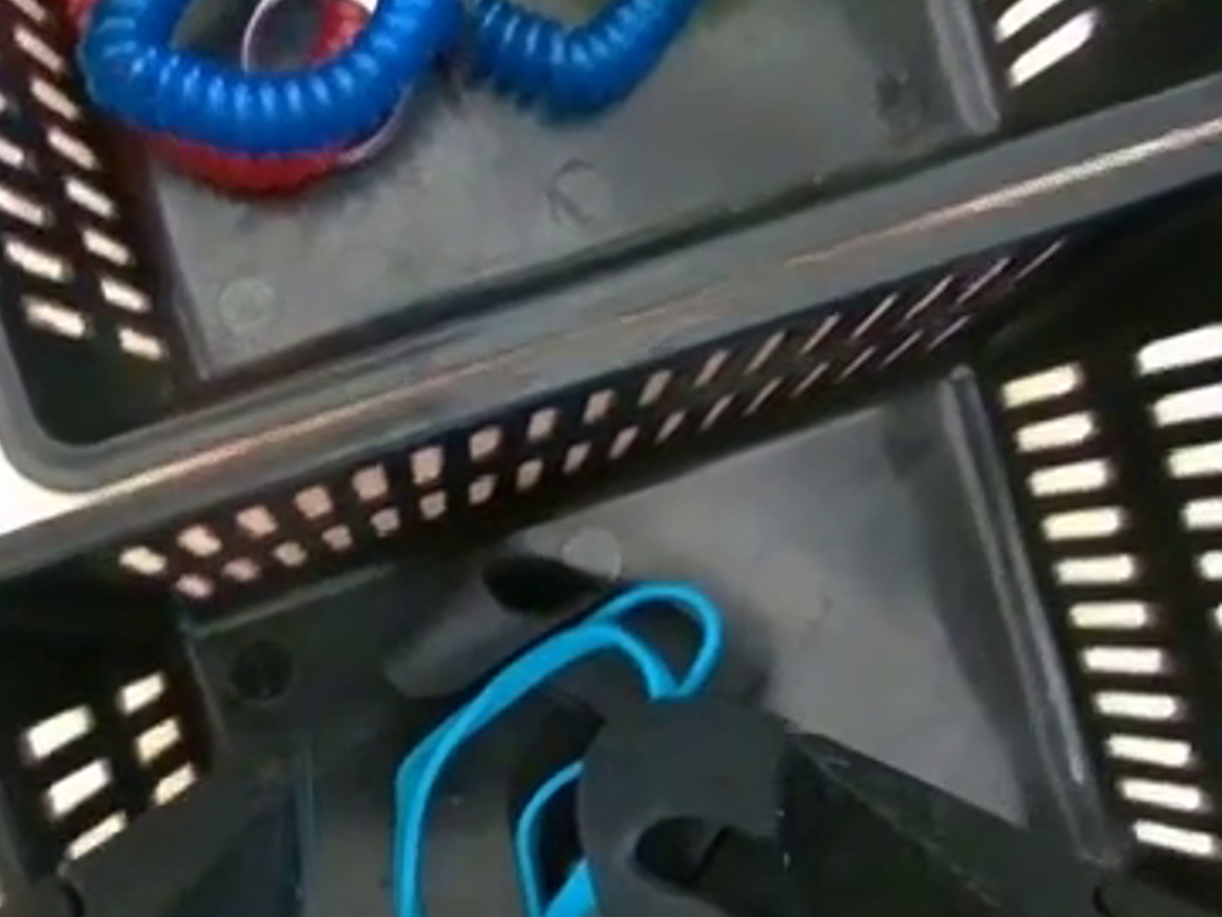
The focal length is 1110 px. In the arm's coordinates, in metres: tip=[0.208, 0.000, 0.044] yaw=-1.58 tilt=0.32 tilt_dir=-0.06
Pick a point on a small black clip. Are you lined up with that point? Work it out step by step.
Small black clip: pixel (680, 806)
Where the gripper would land: (522, 711)
Gap right in the image ≈ 0.019 m
Gap up in the image ≈ -0.010 m
Image right, in the arm's axes = (cos(yaw), sin(yaw)) = (cos(-1.58), sin(-1.58)) = (-0.009, -1.000)
Image up, in the arm's axes = (-sin(yaw), cos(yaw)) = (1.000, -0.009)
Move = gap right × image right + gap up × image up = 0.019 × (-0.009, -1.000) + (-0.010) × (1.000, -0.009) = (-0.010, -0.019) m
Goal = tip + move = (0.208, 0.000) + (-0.010, -0.019) = (0.198, -0.019) m
Length of the move = √((-0.010)² + (-0.019)²) = 0.021 m
Lined up (within 0.02 m)? 0.021 ≥ 0.02, so no
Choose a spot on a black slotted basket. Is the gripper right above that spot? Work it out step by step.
Black slotted basket: pixel (1074, 500)
Where the gripper would land: (522, 711)
Gap right in the image ≈ 0.079 m
Gap up in the image ≈ 0.031 m
Image right, in the arm's axes = (cos(yaw), sin(yaw)) = (cos(-1.58), sin(-1.58)) = (-0.009, -1.000)
Image up, in the arm's axes = (-sin(yaw), cos(yaw)) = (1.000, -0.009)
Move = gap right × image right + gap up × image up = 0.079 × (-0.009, -1.000) + 0.031 × (1.000, -0.009) = (0.030, -0.079) m
Goal = tip + move = (0.208, 0.000) + (0.030, -0.079) = (0.238, -0.079) m
Length of the move = √(0.030² + (-0.079)²) = 0.085 m
Lined up (within 0.02 m)? 0.085 ≥ 0.02, so no
